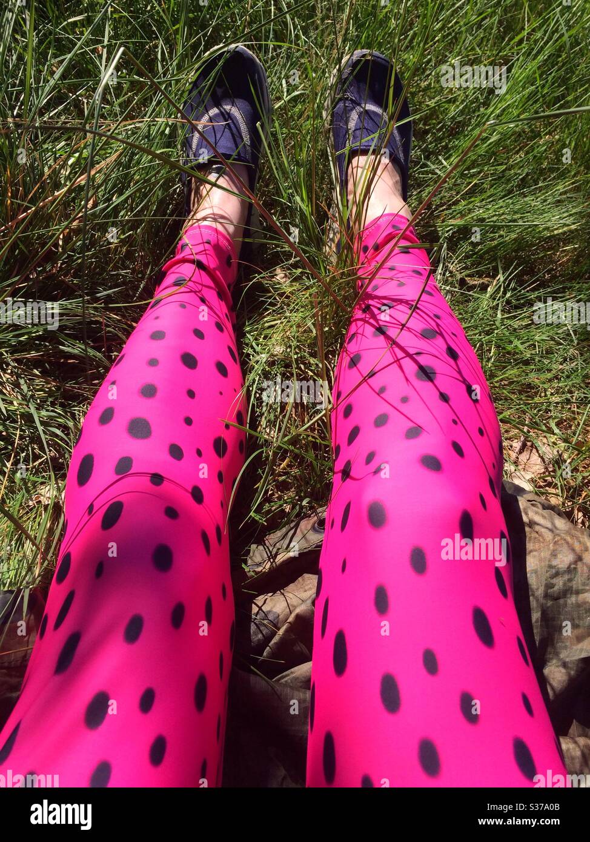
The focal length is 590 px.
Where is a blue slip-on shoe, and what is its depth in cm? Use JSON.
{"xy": [227, 116], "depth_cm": 65.6}
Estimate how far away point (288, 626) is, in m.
0.469
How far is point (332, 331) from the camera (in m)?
0.544
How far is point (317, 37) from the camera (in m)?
0.623
